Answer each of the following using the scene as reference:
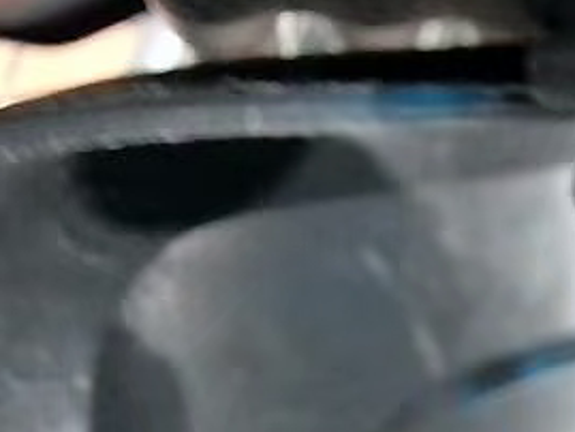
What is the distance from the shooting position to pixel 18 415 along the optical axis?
0.547 feet

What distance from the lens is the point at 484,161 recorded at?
0.12 meters

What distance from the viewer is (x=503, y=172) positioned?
0.12 m

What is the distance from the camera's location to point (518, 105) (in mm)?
79
